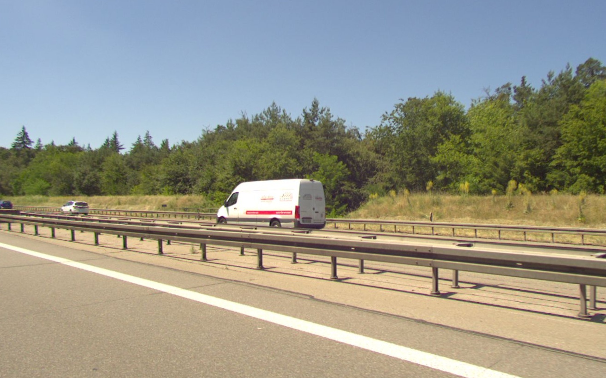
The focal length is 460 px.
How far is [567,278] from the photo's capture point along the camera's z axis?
17.5 feet

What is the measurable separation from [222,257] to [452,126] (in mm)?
40546

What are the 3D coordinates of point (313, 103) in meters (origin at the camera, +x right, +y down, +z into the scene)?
(1.68, -12.28, 67.79)

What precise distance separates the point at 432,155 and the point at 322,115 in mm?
21878

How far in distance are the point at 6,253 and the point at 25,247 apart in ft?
6.07

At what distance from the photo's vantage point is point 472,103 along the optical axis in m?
49.7

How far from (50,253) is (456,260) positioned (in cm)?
1189

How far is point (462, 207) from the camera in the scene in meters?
30.2

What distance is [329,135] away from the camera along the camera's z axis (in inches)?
2468

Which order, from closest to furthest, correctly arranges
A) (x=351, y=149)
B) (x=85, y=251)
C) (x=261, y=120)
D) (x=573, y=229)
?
1. (x=85, y=251)
2. (x=573, y=229)
3. (x=351, y=149)
4. (x=261, y=120)

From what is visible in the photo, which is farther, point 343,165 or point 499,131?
point 343,165

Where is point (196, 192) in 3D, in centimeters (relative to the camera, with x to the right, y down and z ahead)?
(-1509, 50, 6610)

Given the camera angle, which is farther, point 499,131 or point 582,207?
point 499,131

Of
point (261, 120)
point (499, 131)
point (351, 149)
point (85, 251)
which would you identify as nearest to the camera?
point (85, 251)

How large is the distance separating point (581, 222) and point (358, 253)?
71.7 ft

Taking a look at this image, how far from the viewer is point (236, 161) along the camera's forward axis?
186 ft

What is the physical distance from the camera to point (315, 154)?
62.5 m

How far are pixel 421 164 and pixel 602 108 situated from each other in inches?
635

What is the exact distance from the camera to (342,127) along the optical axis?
68462 millimetres

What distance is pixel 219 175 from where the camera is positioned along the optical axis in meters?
67.3

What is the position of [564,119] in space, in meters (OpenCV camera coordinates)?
(22.44, -5.79, 38.89)

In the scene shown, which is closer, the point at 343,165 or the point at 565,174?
the point at 565,174

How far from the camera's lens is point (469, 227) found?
83.1 ft
